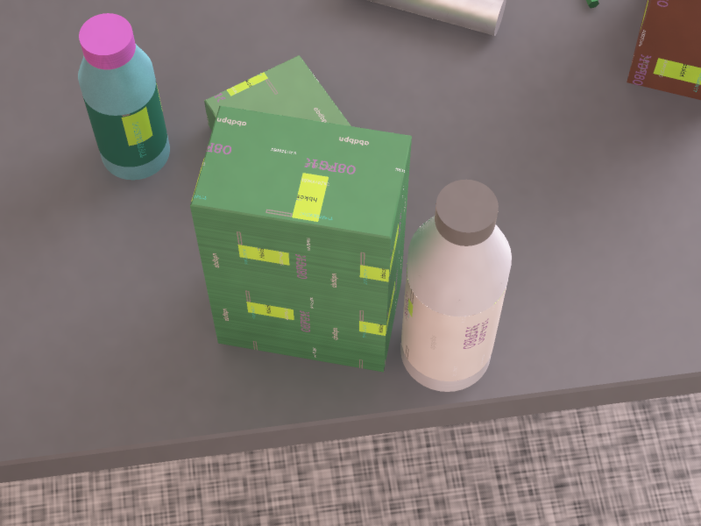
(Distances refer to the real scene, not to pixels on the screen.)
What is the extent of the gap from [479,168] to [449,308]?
0.618 feet

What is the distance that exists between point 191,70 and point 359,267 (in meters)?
0.272

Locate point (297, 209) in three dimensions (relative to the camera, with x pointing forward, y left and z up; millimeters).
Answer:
(639, 26, 26)

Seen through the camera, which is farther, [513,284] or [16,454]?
[513,284]

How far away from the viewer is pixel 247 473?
1.444m

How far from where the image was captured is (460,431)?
1468 millimetres

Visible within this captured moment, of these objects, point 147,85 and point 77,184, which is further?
point 77,184

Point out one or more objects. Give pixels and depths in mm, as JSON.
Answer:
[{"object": "box", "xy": [302, 235], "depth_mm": 644}]

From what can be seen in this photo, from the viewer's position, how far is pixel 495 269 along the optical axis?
2.161 feet

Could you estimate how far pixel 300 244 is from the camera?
65.2cm

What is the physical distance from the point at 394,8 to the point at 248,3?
0.329 ft

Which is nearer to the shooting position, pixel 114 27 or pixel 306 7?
pixel 114 27

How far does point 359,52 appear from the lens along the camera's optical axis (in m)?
0.881

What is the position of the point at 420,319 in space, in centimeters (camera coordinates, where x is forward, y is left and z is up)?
(69.8, -3.7, -3.0)

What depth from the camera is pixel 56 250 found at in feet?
2.649

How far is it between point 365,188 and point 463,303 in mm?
78

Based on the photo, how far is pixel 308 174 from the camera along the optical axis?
0.648 m

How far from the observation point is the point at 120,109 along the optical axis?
2.513 ft
